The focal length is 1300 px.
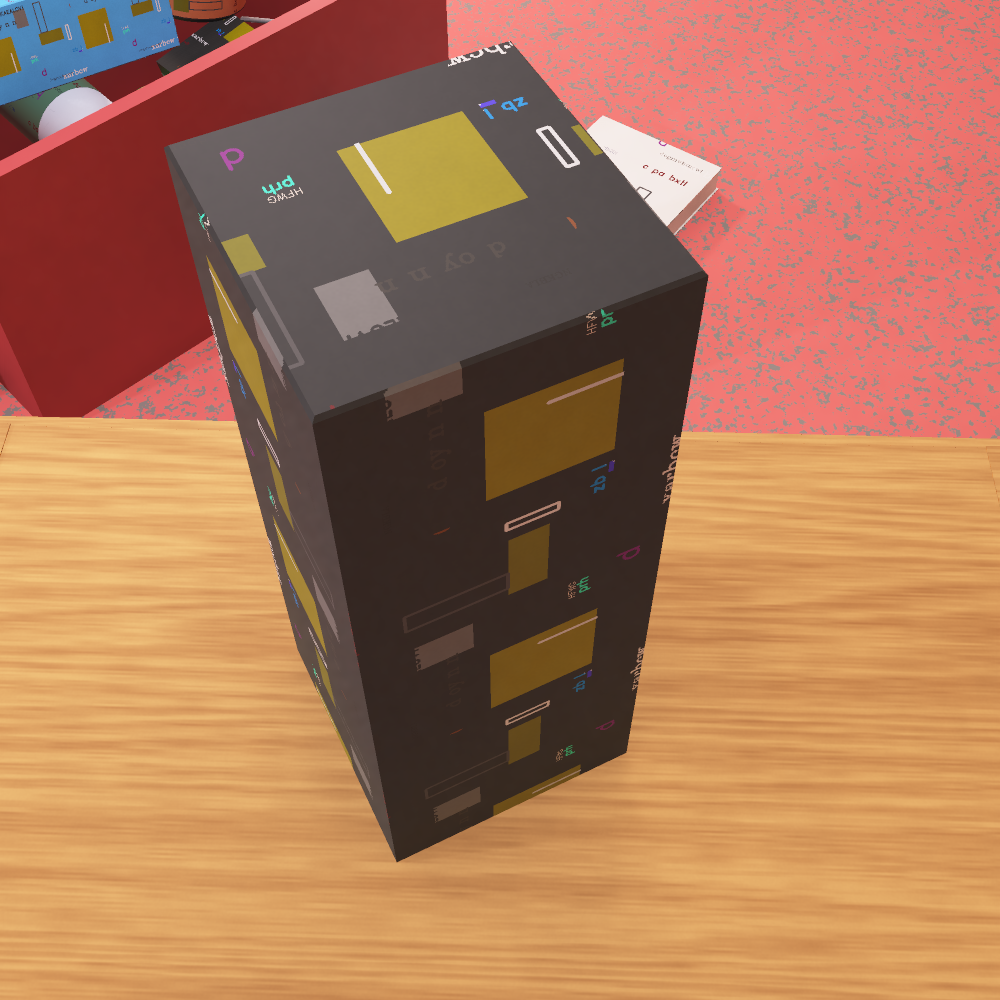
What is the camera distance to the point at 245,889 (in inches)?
13.38

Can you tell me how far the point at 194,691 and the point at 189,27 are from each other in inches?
37.67

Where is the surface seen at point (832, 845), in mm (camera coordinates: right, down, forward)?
(89, 92, 346)

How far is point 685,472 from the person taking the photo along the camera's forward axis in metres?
0.420

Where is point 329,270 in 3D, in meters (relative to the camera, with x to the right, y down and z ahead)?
(-0.028, -0.038, 0.213)

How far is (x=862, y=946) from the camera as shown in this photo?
0.330 meters

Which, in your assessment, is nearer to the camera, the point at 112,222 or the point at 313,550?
the point at 313,550

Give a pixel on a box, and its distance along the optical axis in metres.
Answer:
[451, 419], 0.210 metres

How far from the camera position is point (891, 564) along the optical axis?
15.69 inches

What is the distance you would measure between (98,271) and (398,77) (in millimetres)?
698

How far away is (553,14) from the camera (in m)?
1.255

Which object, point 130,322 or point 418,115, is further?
point 130,322

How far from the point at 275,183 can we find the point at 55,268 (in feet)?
2.265

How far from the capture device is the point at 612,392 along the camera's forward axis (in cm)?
22.6

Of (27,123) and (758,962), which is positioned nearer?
(758,962)

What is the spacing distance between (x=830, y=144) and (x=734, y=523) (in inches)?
32.58

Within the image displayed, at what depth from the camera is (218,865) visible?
13.53 inches

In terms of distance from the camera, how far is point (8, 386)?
96.5cm
